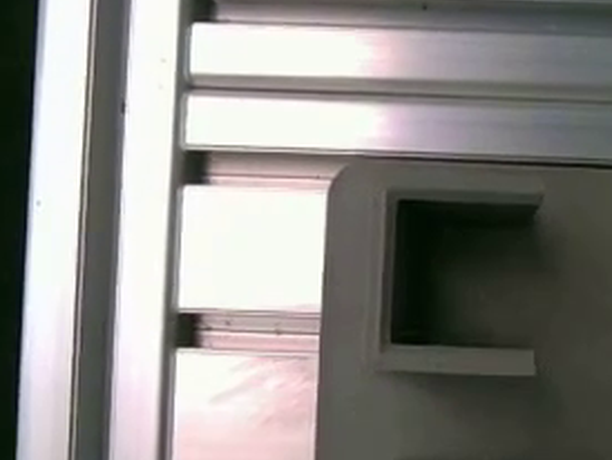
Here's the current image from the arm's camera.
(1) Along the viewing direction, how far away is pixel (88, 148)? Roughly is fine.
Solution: around 23 centimeters
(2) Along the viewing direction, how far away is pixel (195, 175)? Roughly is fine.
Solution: around 23 centimeters
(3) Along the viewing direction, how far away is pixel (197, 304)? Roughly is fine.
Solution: around 22 centimeters
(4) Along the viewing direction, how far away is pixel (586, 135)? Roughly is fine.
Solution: around 21 centimeters
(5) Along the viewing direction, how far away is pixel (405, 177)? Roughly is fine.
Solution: around 21 centimeters
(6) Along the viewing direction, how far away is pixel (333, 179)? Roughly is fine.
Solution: around 22 centimeters
